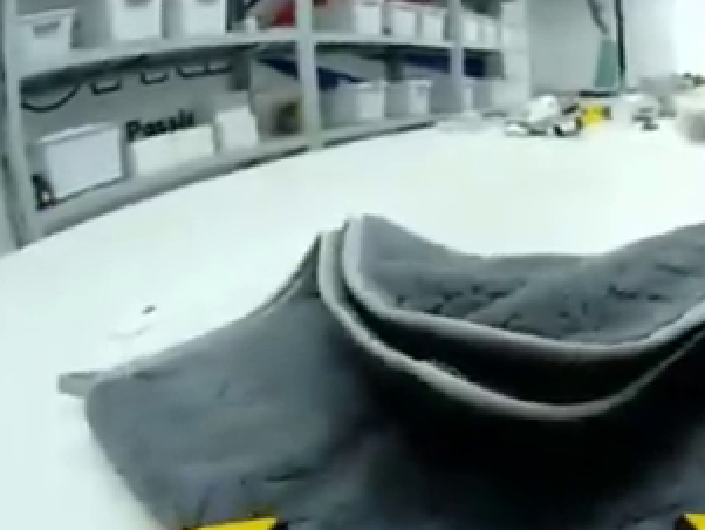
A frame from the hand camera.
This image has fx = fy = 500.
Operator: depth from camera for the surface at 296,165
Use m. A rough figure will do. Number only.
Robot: 1.0
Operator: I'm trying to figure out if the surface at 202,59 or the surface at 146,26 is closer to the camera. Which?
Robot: surface at 146,26
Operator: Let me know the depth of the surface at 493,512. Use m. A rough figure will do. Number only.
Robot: 0.1
